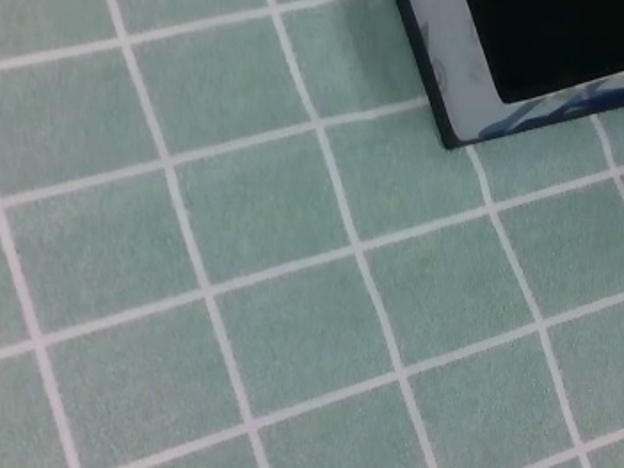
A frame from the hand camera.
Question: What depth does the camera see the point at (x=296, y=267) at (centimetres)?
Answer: 32.9 centimetres

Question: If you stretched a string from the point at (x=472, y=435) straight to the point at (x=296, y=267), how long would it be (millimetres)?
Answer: 75 millimetres

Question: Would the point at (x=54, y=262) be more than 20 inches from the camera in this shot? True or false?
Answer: False

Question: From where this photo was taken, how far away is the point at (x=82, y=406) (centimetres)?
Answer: 30.4 centimetres

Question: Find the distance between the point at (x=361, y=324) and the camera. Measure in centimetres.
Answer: 32.9 centimetres

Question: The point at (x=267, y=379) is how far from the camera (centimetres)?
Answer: 31.8 centimetres

